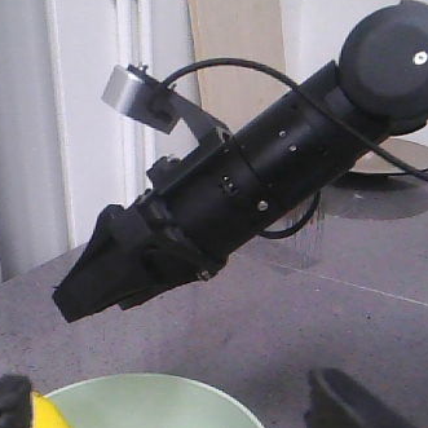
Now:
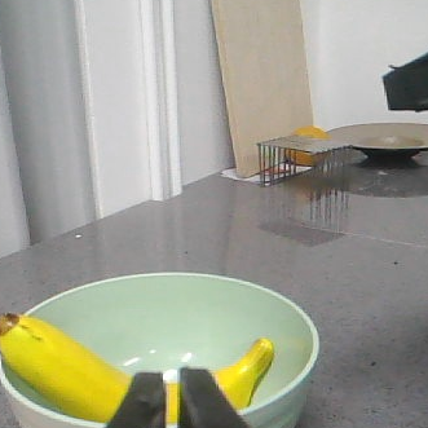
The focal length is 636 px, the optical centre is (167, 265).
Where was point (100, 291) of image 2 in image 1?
[75, 392]
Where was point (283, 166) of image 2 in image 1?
hidden
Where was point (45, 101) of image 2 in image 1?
[18, 133]
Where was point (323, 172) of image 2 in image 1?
hidden
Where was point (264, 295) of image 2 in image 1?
[241, 408]
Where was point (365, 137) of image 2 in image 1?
hidden
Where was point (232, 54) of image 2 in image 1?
[211, 74]
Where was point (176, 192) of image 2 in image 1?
hidden
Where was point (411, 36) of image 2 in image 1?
hidden
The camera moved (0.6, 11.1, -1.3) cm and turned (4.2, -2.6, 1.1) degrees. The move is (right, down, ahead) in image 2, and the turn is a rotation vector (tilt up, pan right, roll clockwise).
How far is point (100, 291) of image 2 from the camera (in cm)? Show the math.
Same point in image 1: (75, 392)
Lens distortion: small
Corrected for the turn = (75, 392) rotated by (-4.2, 2.6, -1.1) degrees = (106, 442)
Parallax in y = 442 - 291 = 151 px
Pixels from centre = 442 - 265 = 177 px
Depth = (focal length · move down - pixels from centre · move ahead) / parallax = (636 · 11.1 - 177 · (-1.3)) / 151 = (7059.6 - (-230.1)) / 151 = 7289.7 / 151 = 48.3 cm
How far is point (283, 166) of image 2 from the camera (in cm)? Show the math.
Same point in image 1: hidden, so can't triangulate
Estimated depth ≈ 110.4 cm
